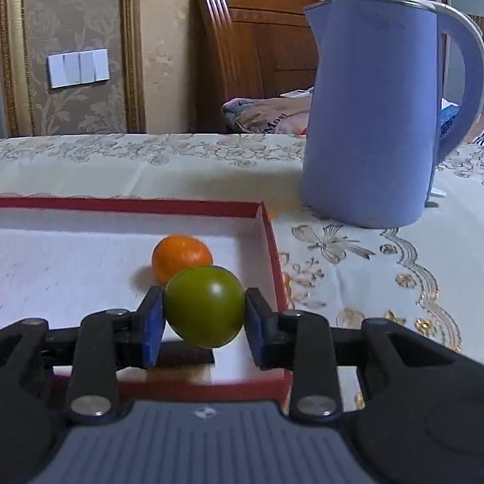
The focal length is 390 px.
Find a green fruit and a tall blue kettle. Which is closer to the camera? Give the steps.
Green fruit: at (204, 297), depth ≈ 12.9 cm
Tall blue kettle: at (373, 152), depth ≈ 34.3 cm
Comparison: 12.9 < 34.3
Answer: green fruit
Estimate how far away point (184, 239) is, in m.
0.279
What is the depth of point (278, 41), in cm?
133.5
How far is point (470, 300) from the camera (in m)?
0.247
